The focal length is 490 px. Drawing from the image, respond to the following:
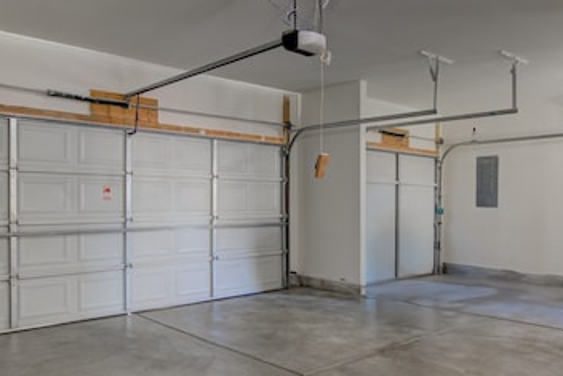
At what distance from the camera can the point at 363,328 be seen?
503cm

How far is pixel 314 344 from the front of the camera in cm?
443

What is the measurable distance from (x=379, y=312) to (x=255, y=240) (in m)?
2.12

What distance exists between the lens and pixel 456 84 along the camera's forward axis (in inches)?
271

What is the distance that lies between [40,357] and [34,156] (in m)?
2.09

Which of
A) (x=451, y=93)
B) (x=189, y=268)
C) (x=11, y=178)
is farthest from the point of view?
(x=451, y=93)

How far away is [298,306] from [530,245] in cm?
461

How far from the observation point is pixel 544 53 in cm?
554

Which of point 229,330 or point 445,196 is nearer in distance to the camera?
point 229,330

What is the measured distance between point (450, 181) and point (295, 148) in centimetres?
363

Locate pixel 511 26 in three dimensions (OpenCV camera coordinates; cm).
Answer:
(217, -152, 468)

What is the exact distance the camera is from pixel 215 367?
12.6 feet

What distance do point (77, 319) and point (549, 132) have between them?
24.9 ft

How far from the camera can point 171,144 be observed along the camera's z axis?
614 centimetres

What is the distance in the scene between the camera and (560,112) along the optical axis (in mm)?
7931

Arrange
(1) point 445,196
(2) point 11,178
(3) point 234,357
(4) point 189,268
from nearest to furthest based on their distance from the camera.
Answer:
1. (3) point 234,357
2. (2) point 11,178
3. (4) point 189,268
4. (1) point 445,196

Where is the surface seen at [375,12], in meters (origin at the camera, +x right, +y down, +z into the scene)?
(0.82, -1.54, 4.35)

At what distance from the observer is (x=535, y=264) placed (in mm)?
8199

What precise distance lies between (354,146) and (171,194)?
265cm

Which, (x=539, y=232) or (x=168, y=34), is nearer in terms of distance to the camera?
(x=168, y=34)

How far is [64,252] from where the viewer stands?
523 cm

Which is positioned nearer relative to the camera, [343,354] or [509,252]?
[343,354]

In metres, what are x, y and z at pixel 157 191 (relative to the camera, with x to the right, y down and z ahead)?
(-1.54, 0.05, 6.02)
